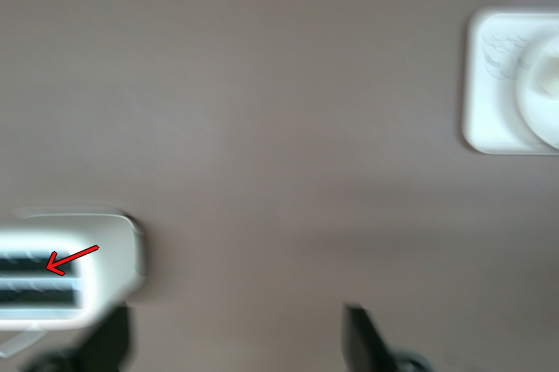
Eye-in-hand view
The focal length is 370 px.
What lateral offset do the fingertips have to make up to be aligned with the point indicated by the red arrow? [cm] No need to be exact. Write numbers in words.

Twenty-eight centimetres to the left

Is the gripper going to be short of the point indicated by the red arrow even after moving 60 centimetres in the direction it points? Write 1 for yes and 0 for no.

0

